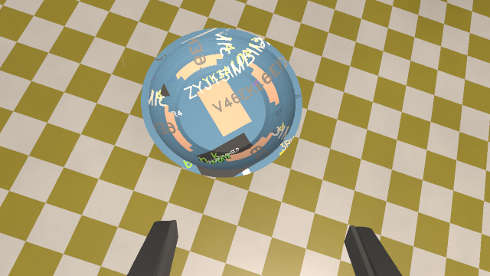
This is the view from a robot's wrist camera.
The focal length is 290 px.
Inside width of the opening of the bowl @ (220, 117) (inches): 3.2 inches
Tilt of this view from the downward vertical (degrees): 17°
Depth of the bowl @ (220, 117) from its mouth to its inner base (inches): 0.7 inches
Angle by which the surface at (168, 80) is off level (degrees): 52°
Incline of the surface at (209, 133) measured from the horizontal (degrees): 0°
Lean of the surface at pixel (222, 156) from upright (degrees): 43°
